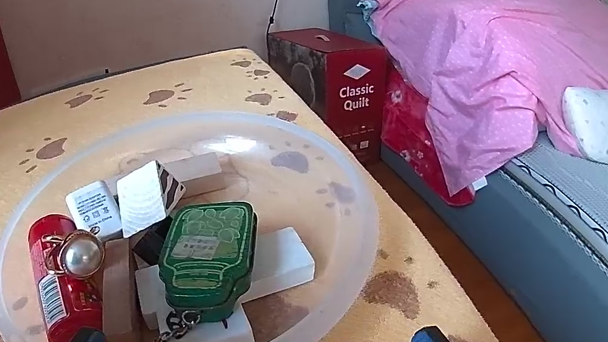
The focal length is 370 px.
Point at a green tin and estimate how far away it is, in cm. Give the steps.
Position in the image: (207, 253)
Opposite edges: (160, 255), (253, 265)
Size in pixels = √((253 − 160)² + (265 − 255)²) = 94 px
Real size ≈ 4.3 cm
Distance = focal length × real size ÷ size in pixels = 370 × 4.3 ÷ 94 = 16.9 cm
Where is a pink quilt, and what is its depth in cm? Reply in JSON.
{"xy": [492, 40], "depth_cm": 80.1}
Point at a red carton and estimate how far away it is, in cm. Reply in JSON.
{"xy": [337, 73], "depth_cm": 123.0}
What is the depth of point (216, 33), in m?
1.526
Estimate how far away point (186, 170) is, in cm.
25.5
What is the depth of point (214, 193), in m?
0.257
